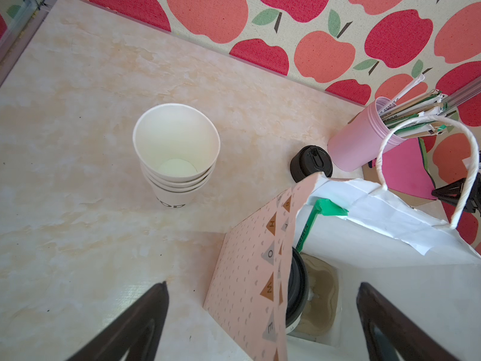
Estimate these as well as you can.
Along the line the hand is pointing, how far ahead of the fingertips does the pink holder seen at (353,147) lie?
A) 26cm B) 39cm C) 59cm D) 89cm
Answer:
B
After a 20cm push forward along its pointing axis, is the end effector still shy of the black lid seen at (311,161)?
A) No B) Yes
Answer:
B
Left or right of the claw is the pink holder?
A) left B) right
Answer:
B
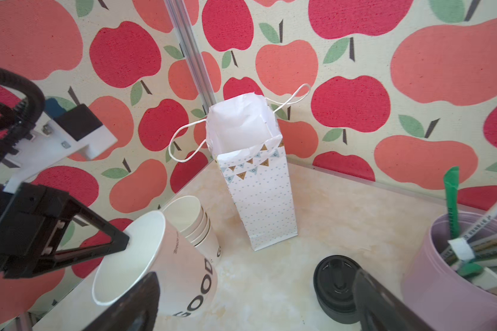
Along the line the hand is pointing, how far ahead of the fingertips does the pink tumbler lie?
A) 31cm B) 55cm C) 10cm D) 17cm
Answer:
C
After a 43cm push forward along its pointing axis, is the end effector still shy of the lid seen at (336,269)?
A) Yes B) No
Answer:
B
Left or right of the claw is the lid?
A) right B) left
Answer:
A
